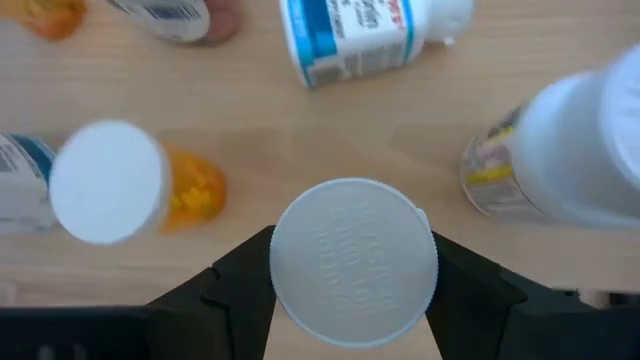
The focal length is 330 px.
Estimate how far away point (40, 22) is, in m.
0.19
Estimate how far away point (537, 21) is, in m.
0.17
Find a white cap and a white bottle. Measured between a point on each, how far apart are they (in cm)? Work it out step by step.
White cap: pixel (110, 173), depth ≈ 12.1 cm
White bottle: pixel (27, 215), depth ≈ 16.7 cm
Offset across the image ≈ 7.6 cm
Depth offset = 16.7 − 12.1 = 4.6 cm
Distance = √(offset across the image² + depth offset²) = √(7.6² + 4.6²) = 8.9 cm
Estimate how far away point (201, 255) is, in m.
0.18
